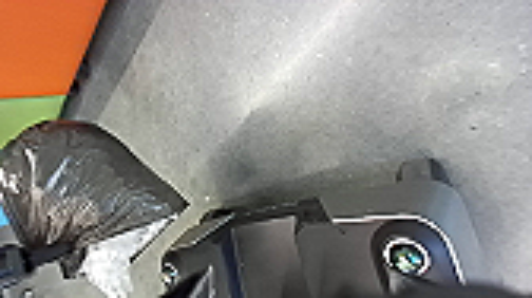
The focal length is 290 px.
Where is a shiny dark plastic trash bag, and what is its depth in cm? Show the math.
Pixel: (80, 191)
Edge pixels: (65, 122), (105, 236)
Size in the image = √((105 - 65)² + (236 - 122)²) = 121 px
Physical size ≈ 24.8 cm
Depth = focal length · physical size / size in the image = 290 · 24.8 / 121 = 59.4 cm
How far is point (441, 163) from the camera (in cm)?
59.5
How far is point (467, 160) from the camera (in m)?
0.569
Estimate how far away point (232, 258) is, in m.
0.619
